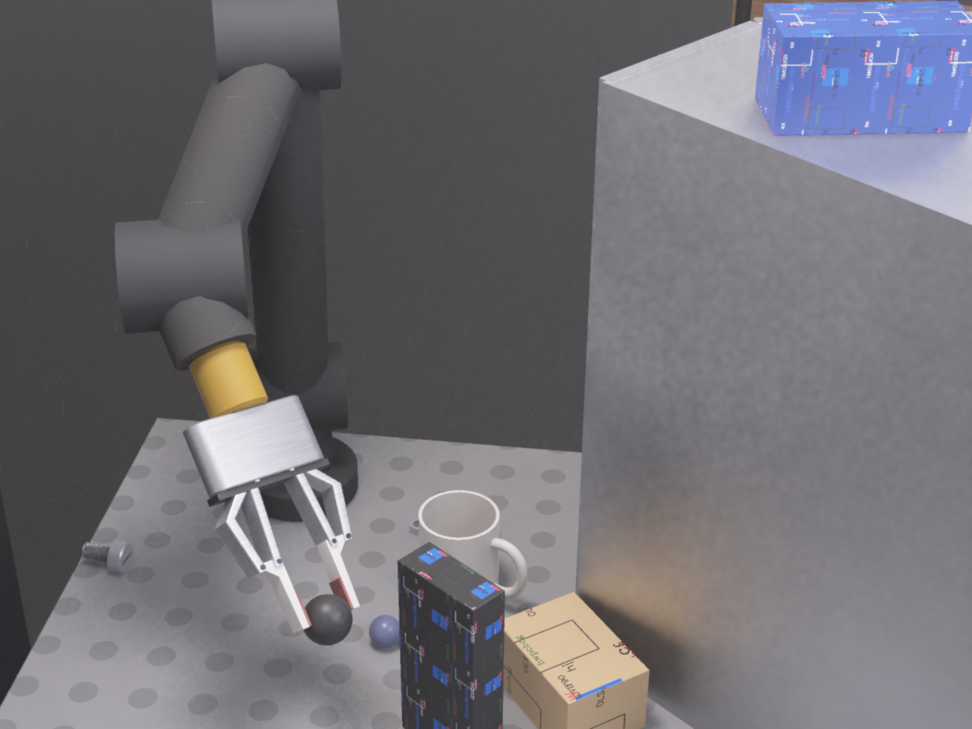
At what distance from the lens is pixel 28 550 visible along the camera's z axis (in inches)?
110.80

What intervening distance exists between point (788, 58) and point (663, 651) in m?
0.55

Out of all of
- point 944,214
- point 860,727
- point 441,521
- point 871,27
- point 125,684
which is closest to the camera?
point 944,214

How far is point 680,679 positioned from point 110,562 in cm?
56.1

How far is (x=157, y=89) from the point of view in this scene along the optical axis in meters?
4.55

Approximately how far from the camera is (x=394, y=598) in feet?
5.09

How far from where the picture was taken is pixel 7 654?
1968mm

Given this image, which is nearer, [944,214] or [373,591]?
[944,214]

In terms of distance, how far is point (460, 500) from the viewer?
1.54 meters

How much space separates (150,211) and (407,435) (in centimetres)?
114.7

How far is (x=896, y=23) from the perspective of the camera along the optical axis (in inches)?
43.46

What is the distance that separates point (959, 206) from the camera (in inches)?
40.53

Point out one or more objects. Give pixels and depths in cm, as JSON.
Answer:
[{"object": "box", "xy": [865, 68], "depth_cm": 109.7}]

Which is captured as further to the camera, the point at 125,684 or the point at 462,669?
the point at 125,684

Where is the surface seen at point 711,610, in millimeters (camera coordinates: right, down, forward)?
(185, 201, 1331)

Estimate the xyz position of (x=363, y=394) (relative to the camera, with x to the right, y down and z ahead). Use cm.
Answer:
(-24.5, 6.1, 323.8)

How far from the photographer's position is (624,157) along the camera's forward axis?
121.2 cm

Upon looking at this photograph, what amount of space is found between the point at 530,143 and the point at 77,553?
6.228 feet
